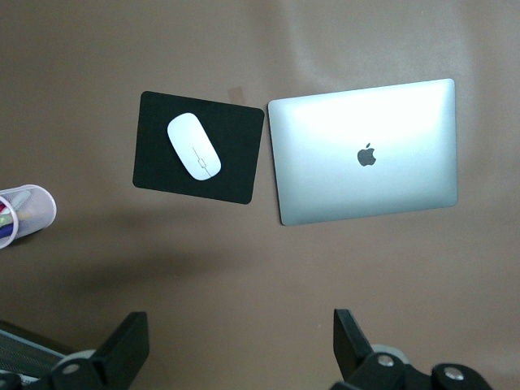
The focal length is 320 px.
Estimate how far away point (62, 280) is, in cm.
57.3
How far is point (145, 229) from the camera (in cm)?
55.4
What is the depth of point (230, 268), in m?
0.565
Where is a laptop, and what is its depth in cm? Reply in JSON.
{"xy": [369, 152], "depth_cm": 52.2}
